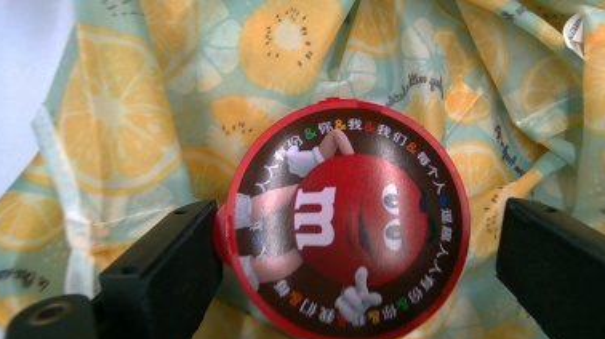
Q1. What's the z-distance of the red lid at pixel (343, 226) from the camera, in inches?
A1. 2.9in

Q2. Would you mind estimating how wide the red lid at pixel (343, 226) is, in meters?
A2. 0.055m

